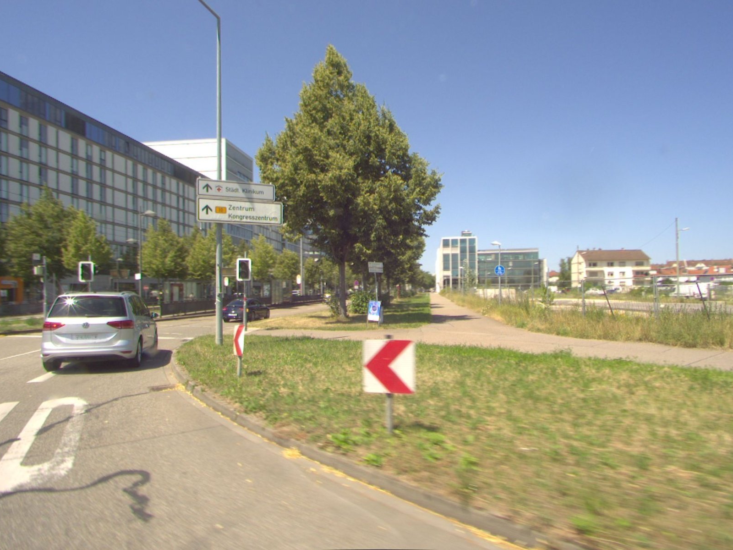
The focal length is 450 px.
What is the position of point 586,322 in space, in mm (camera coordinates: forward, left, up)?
(14819, -7346, -1521)

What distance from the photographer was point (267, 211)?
14.3 meters

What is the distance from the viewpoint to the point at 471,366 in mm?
8977

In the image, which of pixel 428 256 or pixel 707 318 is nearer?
pixel 707 318

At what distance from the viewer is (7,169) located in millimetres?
58157

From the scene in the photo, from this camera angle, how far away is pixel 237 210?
45.9 feet

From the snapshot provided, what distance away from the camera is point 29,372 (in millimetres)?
9215

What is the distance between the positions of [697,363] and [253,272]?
1668cm

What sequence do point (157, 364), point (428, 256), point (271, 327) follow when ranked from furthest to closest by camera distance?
point (428, 256) > point (271, 327) > point (157, 364)

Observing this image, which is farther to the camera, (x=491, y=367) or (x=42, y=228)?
(x=42, y=228)

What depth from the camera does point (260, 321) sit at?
82.7 feet

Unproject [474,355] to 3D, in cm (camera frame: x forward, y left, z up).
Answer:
(1081, -264, -189)

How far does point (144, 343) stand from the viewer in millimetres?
10983

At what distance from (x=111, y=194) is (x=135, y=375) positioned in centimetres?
7827

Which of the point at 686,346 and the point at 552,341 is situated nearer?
the point at 686,346

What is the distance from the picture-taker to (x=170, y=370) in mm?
9628

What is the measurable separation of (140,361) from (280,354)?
342cm

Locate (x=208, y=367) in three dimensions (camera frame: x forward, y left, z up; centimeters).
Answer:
(850, 296, -167)

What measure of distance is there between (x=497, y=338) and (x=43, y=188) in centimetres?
7003

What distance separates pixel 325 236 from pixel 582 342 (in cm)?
1334

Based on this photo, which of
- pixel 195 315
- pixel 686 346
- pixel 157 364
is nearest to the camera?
pixel 157 364

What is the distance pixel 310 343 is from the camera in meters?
14.4

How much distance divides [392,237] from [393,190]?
3.57 m
